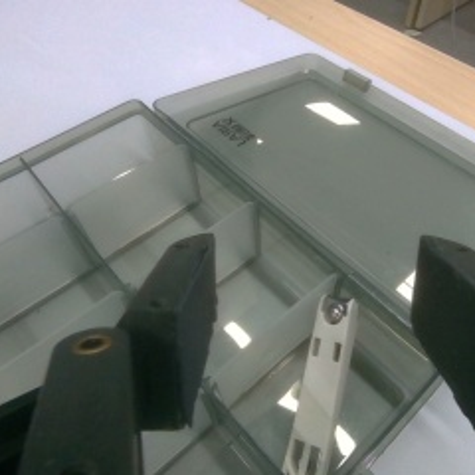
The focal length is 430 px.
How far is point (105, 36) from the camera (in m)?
0.335
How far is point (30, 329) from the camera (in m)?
0.191
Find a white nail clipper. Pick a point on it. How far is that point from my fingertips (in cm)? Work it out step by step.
Where the fingertips would meet: pixel (310, 262), depth ≈ 11.2 cm
White nail clipper: pixel (303, 452), depth ≈ 14.8 cm
Forward = object depth - fingertip depth = 14.8 - 11.2 = 3.6 cm
Right of the fingertips ≈ 0.1 cm
Down from the fingertips ≈ 6.7 cm
Total distance = √(forward² + right² + down²) = √(3.6² + 0.1² + 6.7²) = 7.6 cm
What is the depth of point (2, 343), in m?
0.187
